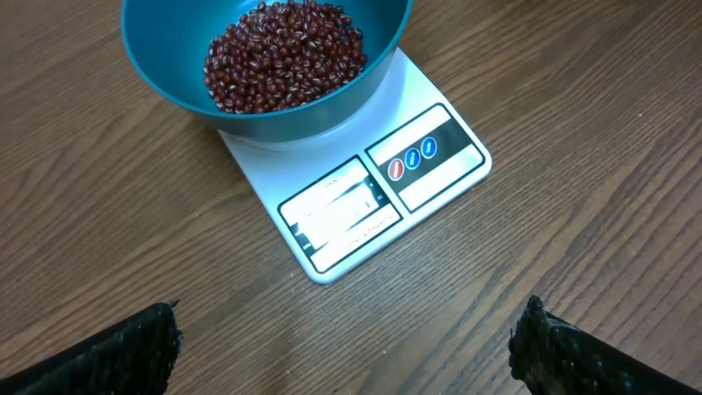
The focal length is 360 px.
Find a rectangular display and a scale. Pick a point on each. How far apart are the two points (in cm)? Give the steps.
Rectangular display: at (342, 212), depth ~ 24.4 cm
Scale: at (352, 182), depth ~ 24.9 cm
Gap in the image plane ~ 2.2 cm
Depth gap = 24.9 - 24.4 = 0.5 cm
Distance = sqrt(gap in the image plane**2 + depth gap**2) = sqrt(2.2**2 + 0.5**2) = 2.3 cm
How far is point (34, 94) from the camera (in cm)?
31.8
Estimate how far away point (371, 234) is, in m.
0.24
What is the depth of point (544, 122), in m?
0.27
